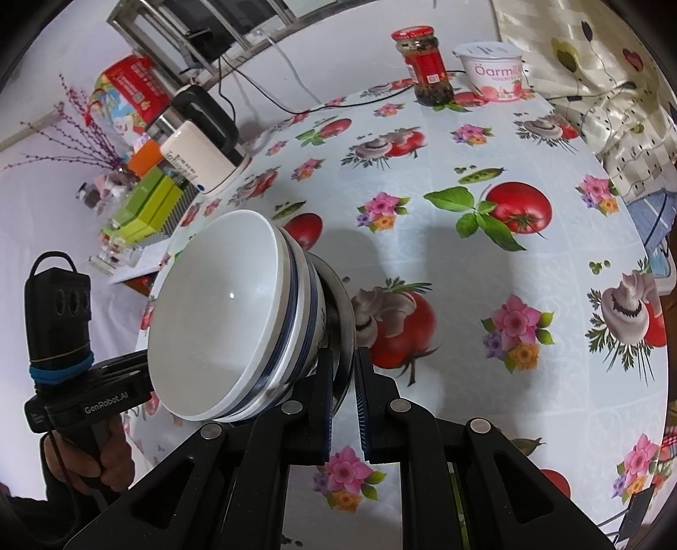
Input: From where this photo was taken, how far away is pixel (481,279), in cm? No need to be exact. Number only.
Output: 18
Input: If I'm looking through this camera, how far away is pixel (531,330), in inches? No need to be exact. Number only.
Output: 6
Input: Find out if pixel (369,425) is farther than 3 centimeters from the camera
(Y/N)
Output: Y
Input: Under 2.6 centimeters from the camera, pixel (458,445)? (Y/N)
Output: N
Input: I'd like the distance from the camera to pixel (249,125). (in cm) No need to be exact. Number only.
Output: 67
